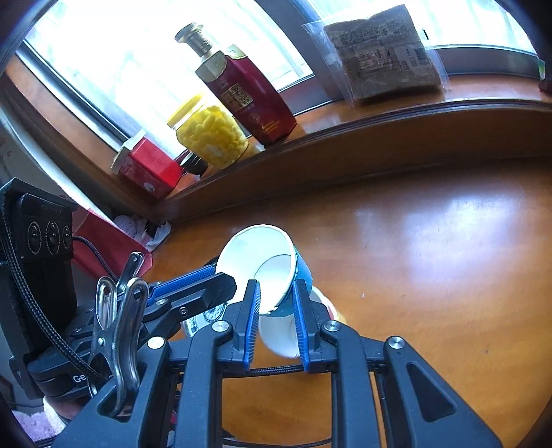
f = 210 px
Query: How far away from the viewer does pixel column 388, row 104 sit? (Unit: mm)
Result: about 217 mm
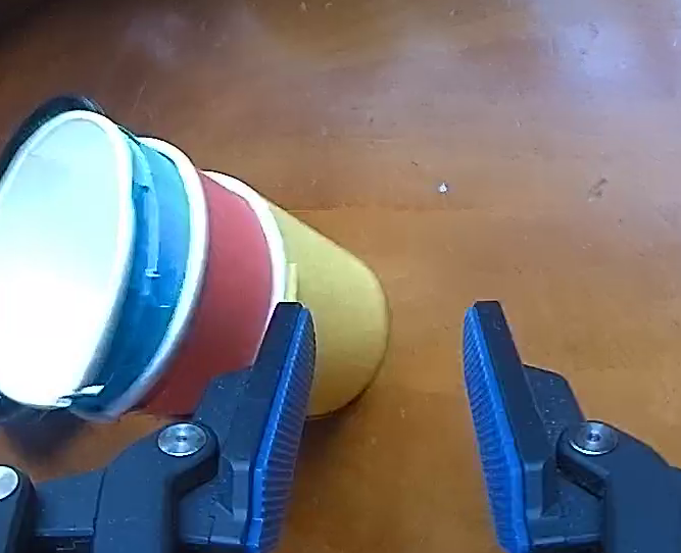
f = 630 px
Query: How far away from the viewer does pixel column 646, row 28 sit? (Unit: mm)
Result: about 153 mm
